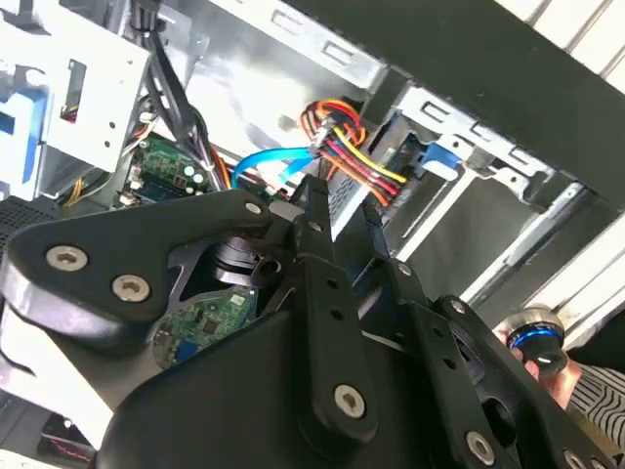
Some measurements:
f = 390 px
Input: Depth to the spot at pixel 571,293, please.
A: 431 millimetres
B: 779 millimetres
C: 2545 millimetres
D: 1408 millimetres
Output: A: 431 millimetres
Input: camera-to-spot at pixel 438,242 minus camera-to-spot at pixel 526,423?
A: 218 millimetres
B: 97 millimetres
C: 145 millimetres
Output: A: 218 millimetres
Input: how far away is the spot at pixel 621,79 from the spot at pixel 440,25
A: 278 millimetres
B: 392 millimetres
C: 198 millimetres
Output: A: 278 millimetres
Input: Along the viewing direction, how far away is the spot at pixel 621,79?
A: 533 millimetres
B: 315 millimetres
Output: B: 315 millimetres
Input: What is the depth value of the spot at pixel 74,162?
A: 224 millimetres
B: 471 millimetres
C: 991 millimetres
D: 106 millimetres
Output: A: 224 millimetres
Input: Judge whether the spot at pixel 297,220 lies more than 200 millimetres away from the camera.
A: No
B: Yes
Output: A: No
